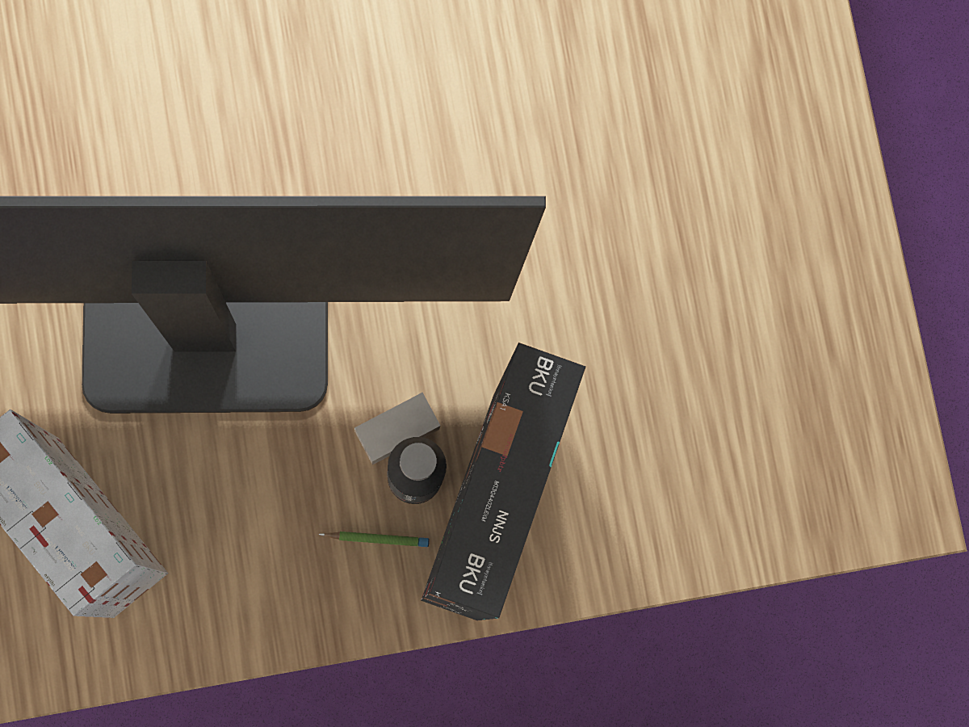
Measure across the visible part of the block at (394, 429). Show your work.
True size ≈ 6.8 cm
Endpoints: (363, 446), (431, 410)
Size in pixels = √((431 - 363)² + (446 - 410)²) = 77 px
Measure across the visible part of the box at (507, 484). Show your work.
True size ≈ 5.7 cm
Endpoints: (467, 470), (540, 496)
Size in pixels = √((540 - 467)² + (496 - 470)²) = 77 px
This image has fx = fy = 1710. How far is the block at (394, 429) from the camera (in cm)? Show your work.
Depth = focal length · true size / size in pixels = 1710 · 6.8 / 77 = 151.0 cm
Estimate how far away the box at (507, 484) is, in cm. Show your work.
Depth = focal length · true size / size in pixels = 1710 · 5.7 / 77 = 126.6 cm
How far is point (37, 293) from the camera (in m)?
1.405
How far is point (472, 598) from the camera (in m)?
1.243
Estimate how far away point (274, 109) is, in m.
1.594
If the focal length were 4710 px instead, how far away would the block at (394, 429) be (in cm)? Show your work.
Depth = focal length · true size / size in pixels = 4710 · 6.8 / 77 = 415.9 cm
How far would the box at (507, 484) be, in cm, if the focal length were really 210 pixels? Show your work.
Depth = focal length · true size / size in pixels = 210 · 5.7 / 77 = 15.5 cm
